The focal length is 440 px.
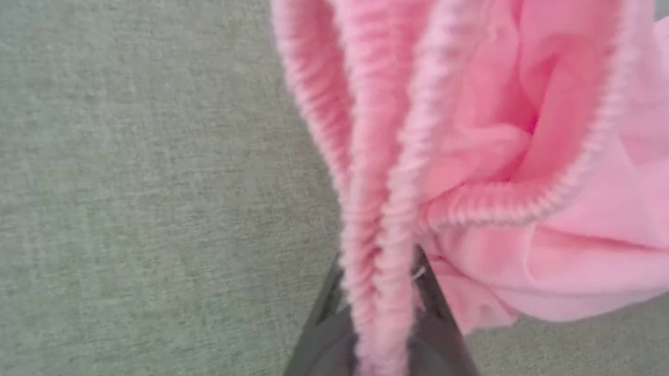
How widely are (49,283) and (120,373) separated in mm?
29

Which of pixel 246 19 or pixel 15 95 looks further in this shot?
pixel 246 19

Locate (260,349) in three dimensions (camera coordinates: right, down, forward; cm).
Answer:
(-2.1, 4.7, 13.4)

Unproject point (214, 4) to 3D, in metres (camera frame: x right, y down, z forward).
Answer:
(-0.041, -0.063, 0.159)

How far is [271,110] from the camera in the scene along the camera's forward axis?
0.501 feet

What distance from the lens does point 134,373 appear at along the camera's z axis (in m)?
0.122

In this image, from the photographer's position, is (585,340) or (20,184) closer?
(20,184)

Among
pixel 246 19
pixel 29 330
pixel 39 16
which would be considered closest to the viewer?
pixel 29 330

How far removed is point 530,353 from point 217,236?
12.5 centimetres

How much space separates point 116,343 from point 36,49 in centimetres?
8.4

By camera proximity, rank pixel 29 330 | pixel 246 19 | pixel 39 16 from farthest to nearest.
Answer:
pixel 246 19
pixel 39 16
pixel 29 330

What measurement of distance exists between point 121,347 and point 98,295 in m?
0.015

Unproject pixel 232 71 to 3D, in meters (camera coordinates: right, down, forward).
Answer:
(-0.033, -0.038, 0.153)

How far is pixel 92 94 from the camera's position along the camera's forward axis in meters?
0.136

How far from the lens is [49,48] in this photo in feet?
0.445

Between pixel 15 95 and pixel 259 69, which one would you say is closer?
pixel 15 95

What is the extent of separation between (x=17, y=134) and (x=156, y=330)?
0.063 metres

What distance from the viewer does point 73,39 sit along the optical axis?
13.8 centimetres

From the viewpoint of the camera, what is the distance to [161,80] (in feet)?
0.471

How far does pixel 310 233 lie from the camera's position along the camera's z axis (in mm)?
147

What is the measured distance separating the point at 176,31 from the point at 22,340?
0.318 feet

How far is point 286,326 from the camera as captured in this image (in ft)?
0.452

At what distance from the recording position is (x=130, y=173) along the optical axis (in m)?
0.133
